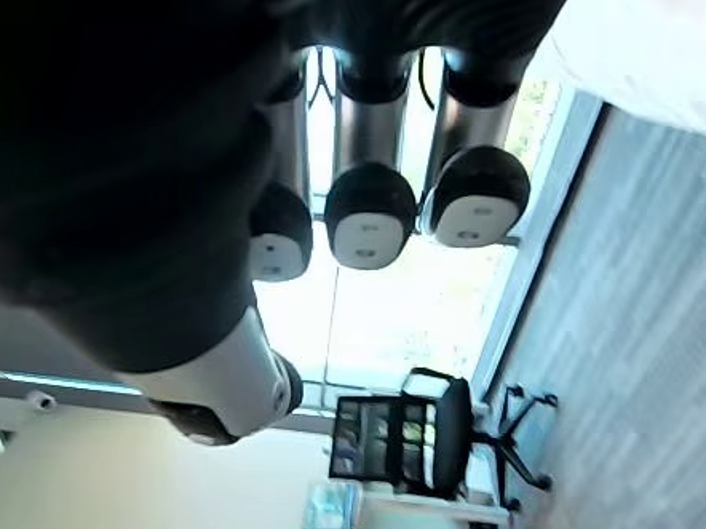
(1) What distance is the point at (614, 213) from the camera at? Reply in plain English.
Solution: It's roughly 1.75 m from the lens.
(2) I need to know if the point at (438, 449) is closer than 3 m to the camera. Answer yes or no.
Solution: yes
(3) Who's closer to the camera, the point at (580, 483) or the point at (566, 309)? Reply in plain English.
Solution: The point at (580, 483) is closer to the camera.
